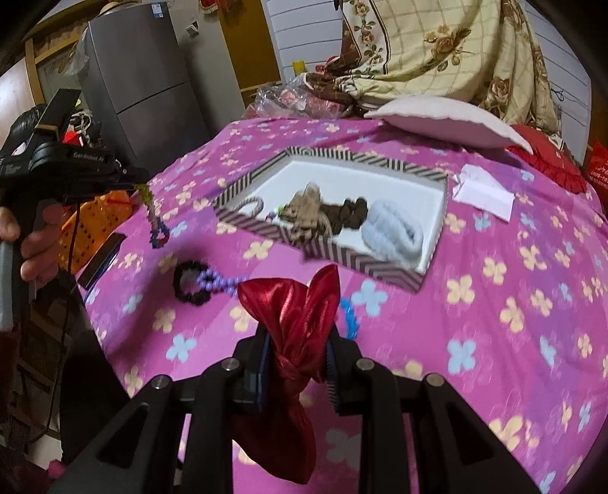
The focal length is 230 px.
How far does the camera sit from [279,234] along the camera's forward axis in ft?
0.975

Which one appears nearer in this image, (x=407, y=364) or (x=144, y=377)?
(x=407, y=364)

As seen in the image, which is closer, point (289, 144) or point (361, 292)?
point (361, 292)

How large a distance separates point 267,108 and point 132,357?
94.9 cm

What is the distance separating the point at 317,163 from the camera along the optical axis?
45.0 cm

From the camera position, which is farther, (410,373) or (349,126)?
(349,126)

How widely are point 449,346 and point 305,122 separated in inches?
31.46

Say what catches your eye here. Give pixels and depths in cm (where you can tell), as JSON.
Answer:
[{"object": "black scrunchie", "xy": [188, 283], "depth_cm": 29.8}, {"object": "red satin pouch", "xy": [285, 334], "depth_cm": 9.7}, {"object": "beaded bracelet", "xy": [153, 218]}]

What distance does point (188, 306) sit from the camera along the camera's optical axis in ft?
0.890

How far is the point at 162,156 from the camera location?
1130mm

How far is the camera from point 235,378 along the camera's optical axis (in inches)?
2.83

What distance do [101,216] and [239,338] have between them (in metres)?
0.510

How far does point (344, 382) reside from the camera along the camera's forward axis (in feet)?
0.232

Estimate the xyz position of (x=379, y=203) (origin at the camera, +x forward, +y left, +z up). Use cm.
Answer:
(25.6, -10.2, 6.7)

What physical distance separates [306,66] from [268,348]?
135.9cm

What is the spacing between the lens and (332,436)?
0.492ft

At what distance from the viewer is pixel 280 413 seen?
92 millimetres

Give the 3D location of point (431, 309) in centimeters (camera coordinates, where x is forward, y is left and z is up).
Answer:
(20.5, -14.2, -5.1)
